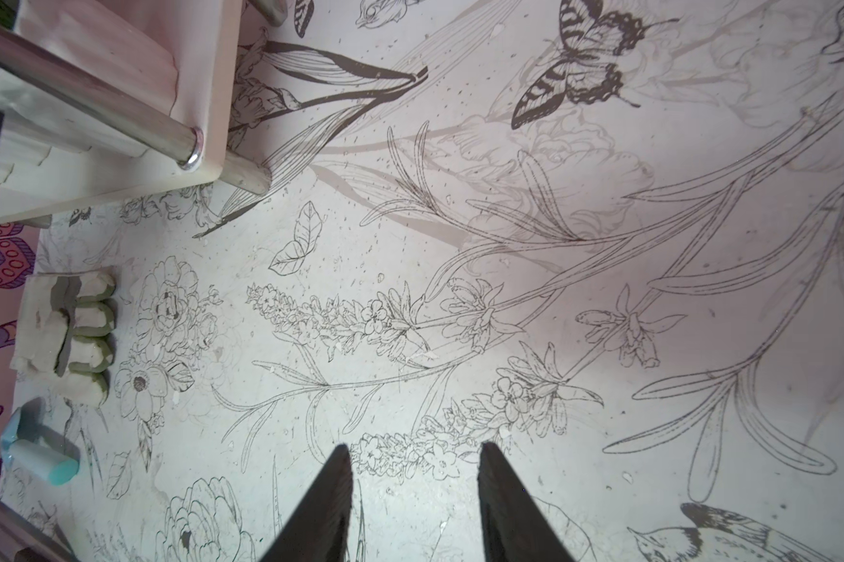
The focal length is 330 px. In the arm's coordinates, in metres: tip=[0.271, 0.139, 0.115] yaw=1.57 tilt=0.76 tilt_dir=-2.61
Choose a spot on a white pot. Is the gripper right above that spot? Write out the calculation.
White pot: at (69, 24)
Spot straight below the gripper: (495, 402)
Error right in the picture ≈ -0.224 m
Error up in the picture ≈ 0.213 m
Picture right, in the arm's axes = (cos(yaw), sin(yaw)) = (cos(1.57), sin(1.57)) = (0.001, 1.000)
Picture up, in the arm's axes = (-sin(yaw), cos(yaw)) = (-1.000, 0.001)
Move = error right * picture right + error up * picture up = -0.224 * (0.001, 1.000) + 0.213 * (-1.000, 0.001) = (-0.213, -0.224) m
New position = tip + move = (0.271, 0.139) + (-0.213, -0.224) = (0.058, -0.085) m
Length of the move = sqrt((-0.213)^2 + (-0.224)^2) = 0.309 m
Lined up (within 0.02 m)? 0.309 >= 0.02, so no
